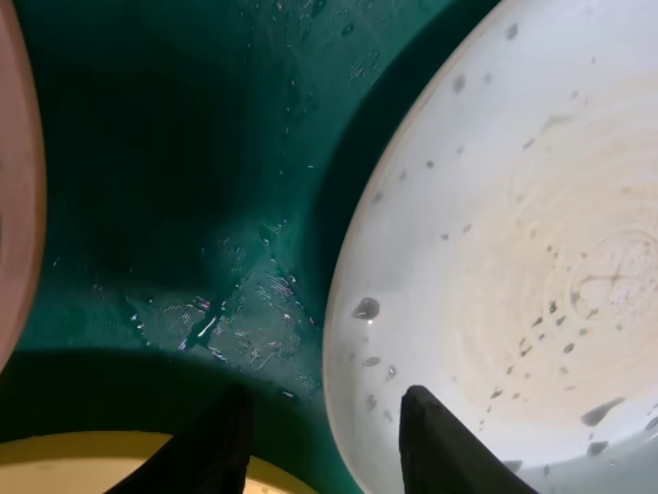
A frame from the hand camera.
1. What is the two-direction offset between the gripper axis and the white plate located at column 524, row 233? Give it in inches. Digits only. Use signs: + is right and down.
[2, -1]
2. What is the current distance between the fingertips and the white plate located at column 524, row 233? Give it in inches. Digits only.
3
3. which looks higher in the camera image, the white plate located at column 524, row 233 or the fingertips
the white plate located at column 524, row 233
